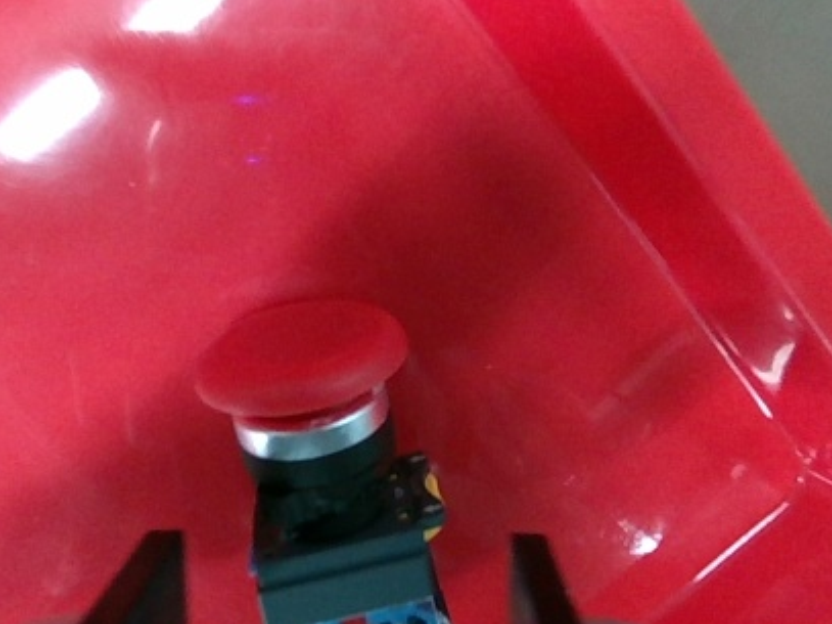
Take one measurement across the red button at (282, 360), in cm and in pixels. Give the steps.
Physical size ≈ 4.0 cm
Endpoints: (196, 373), (405, 343)
Size in the image = sqrt((405 - 196)^2 + (373 - 343)^2) = 211 px
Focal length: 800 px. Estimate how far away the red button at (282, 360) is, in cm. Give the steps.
Distance from the camera = focal length * physical size / size in the image = 800 * 4.0 / 211 = 15.2 cm
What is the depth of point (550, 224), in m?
0.166
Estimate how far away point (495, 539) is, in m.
0.182
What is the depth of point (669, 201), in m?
0.152
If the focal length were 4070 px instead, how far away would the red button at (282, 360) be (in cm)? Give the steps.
Distance from the camera = focal length * physical size / size in the image = 4070 * 4.0 / 211 = 77.2 cm
